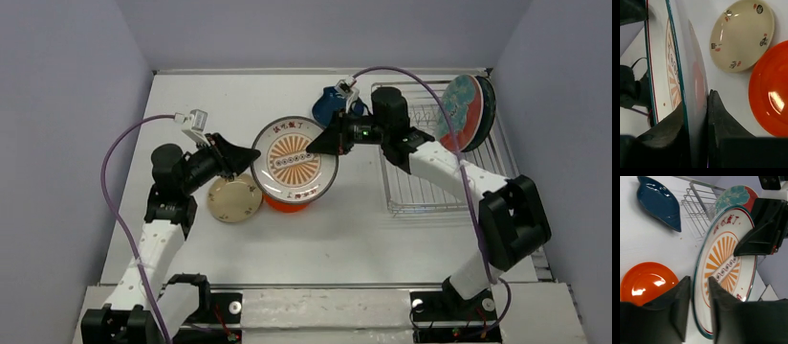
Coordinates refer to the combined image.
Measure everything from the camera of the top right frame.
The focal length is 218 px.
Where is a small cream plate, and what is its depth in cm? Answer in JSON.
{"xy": [742, 34], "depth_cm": 42.7}
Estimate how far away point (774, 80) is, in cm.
34.9
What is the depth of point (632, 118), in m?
0.649
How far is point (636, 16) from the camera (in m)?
0.213
